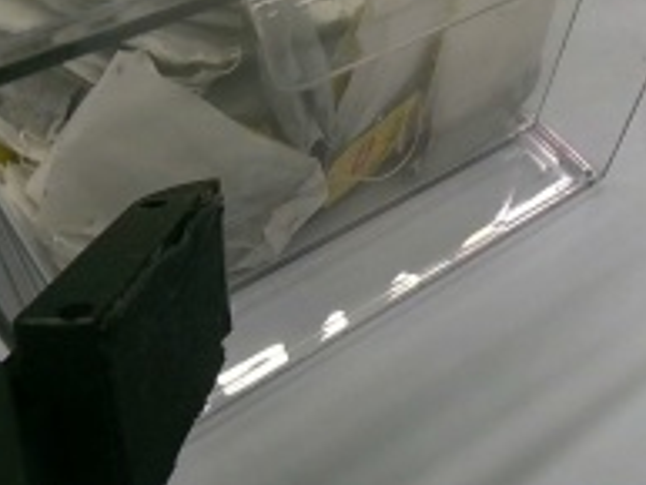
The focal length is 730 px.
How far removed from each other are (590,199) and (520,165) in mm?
23

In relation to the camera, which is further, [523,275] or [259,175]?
[523,275]

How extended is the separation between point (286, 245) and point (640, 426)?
3.86 inches

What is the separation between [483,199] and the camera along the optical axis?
0.21m

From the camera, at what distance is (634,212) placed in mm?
209

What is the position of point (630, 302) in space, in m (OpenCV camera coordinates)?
(0.084, 0.016, 0.191)

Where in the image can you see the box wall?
(624, 18)

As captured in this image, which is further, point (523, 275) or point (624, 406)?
point (523, 275)

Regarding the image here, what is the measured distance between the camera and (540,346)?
0.18 metres

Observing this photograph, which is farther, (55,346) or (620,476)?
(620,476)

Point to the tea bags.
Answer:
(138,122)

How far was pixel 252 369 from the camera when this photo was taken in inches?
7.15

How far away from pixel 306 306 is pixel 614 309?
0.270 ft

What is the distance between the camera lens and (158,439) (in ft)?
0.27

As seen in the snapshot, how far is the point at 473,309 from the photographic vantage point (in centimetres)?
19.1

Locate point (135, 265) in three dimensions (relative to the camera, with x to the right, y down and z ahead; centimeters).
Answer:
(-1.9, 0.2, 7.8)

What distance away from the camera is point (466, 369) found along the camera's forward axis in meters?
0.18

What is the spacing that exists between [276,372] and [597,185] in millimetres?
111

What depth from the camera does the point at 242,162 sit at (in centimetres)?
15.8
